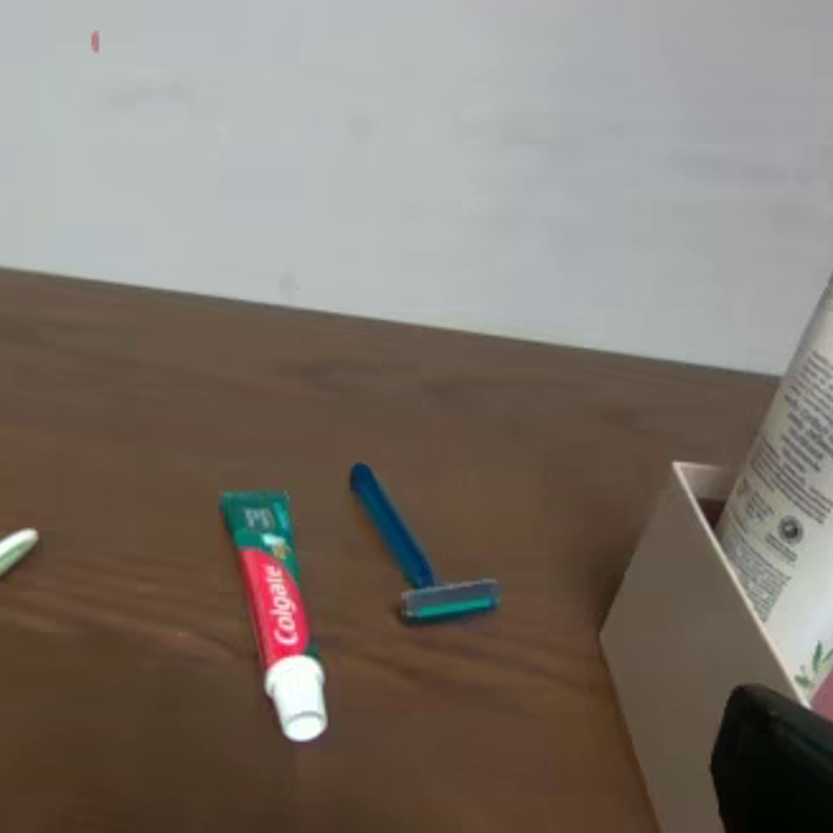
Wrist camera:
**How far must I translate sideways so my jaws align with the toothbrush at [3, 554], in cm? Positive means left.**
+12.8

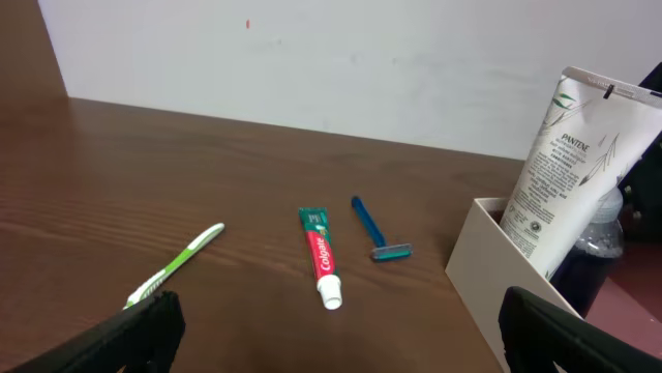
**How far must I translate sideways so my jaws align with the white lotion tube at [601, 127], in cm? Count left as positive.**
-16.8

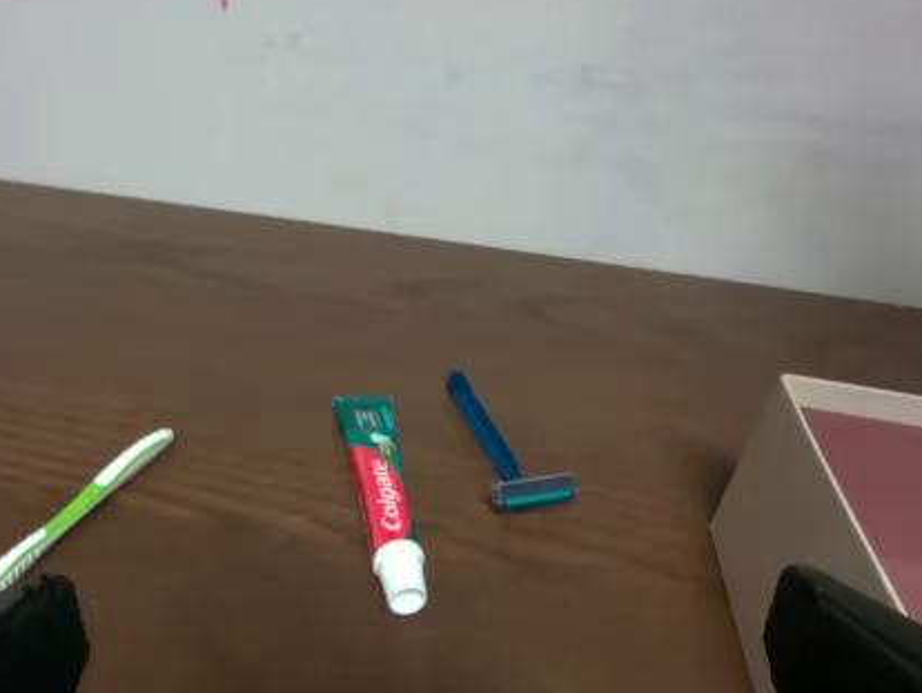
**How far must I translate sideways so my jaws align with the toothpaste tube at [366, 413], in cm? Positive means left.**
+2.3

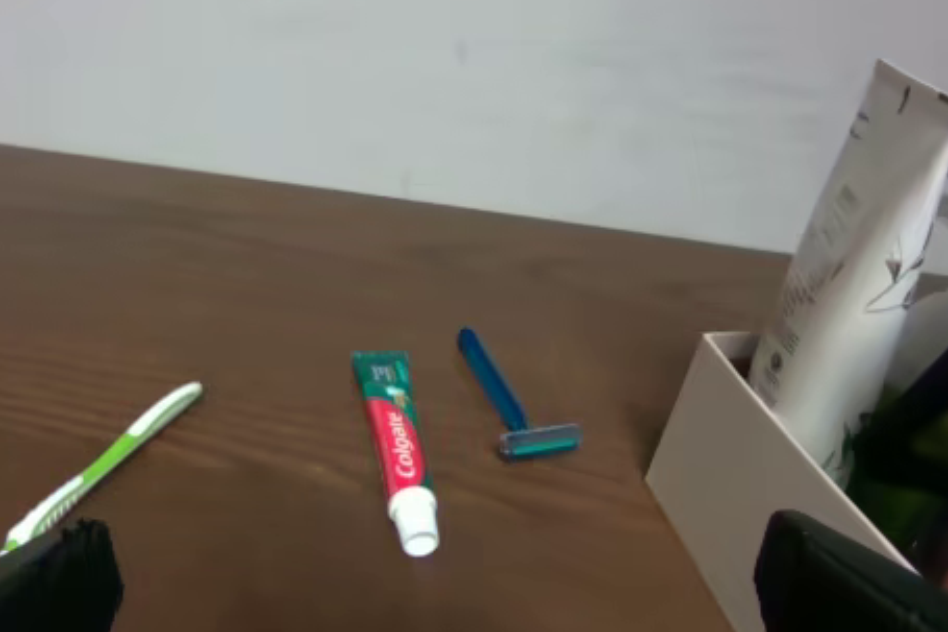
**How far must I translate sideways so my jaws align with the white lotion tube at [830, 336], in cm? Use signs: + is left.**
-14.6

